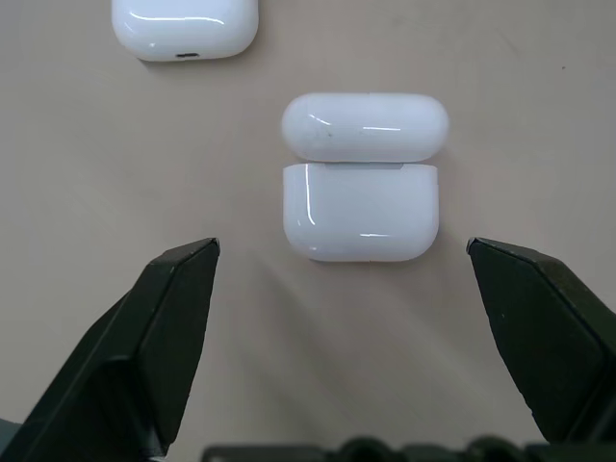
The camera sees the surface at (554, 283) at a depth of 7.0 cm.
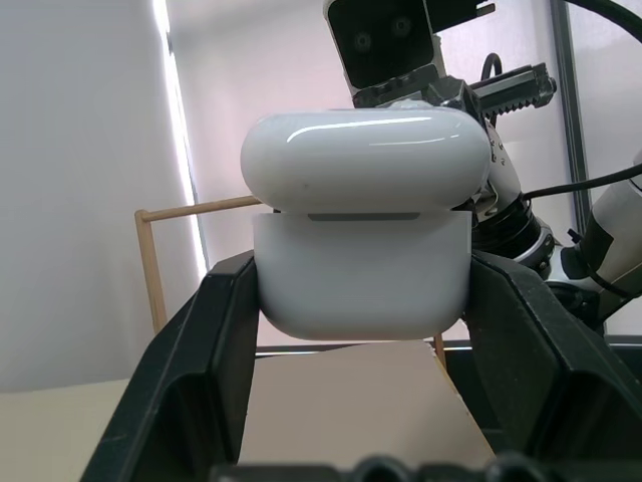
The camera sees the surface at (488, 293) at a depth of 8.3 cm.
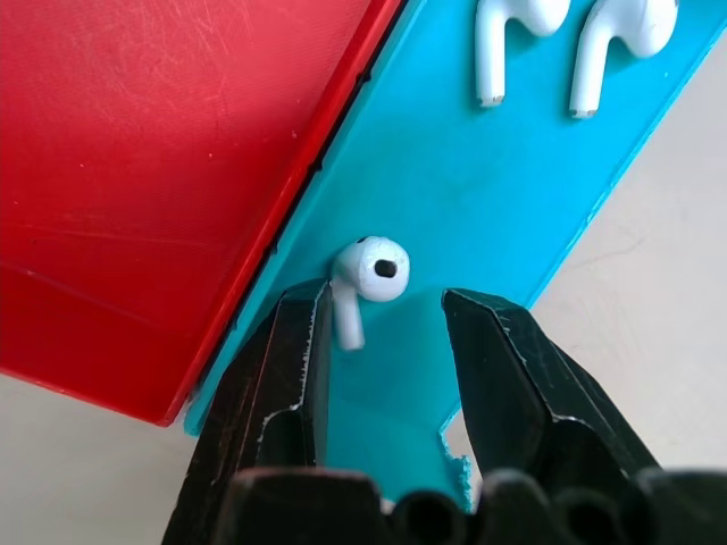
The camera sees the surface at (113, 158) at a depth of 9.2 cm.
